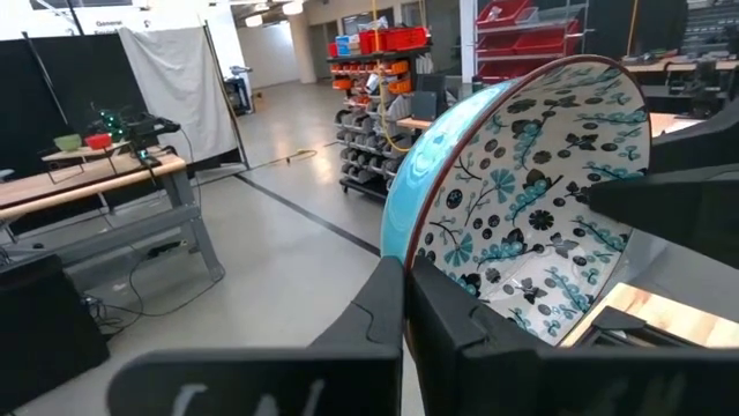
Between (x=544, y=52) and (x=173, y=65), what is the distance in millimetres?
4658

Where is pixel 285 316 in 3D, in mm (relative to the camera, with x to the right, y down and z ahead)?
(-483, 582, 2082)

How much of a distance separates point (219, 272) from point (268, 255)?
1.131 ft

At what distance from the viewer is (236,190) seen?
4.178 meters

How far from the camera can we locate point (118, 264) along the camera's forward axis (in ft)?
7.481

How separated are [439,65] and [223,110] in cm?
359.6

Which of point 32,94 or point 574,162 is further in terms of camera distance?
point 32,94

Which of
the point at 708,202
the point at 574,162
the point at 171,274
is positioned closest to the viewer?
the point at 708,202

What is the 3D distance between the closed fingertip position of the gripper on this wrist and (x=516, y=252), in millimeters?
86

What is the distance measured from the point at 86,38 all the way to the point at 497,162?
4782 mm

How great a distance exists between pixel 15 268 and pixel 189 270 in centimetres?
99.2

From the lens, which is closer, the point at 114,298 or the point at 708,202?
the point at 708,202

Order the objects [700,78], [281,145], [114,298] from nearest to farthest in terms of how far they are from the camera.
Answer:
[700,78]
[114,298]
[281,145]

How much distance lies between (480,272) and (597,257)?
0.052m

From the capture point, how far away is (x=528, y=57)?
507.7cm

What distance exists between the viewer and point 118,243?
2.148m

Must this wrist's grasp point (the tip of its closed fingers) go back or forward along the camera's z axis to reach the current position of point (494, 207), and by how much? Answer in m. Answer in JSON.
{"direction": "forward", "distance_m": 0.058}

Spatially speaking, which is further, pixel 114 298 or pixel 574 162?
pixel 114 298

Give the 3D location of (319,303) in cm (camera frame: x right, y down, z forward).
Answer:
(-30.4, 52.5, 214.2)

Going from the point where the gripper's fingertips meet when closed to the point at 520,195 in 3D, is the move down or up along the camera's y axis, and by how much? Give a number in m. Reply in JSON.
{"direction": "up", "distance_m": 0.026}

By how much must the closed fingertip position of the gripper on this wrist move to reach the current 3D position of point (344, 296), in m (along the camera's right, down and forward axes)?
(-0.170, 0.472, 2.060)

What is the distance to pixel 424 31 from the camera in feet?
8.834

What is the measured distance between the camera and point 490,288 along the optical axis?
0.553 ft

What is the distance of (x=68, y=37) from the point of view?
3495 mm

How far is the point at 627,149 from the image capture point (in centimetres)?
15.0

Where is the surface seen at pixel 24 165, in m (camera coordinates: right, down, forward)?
(-3.121, -0.412, 3.321)

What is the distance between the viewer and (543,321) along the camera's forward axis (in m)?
0.160
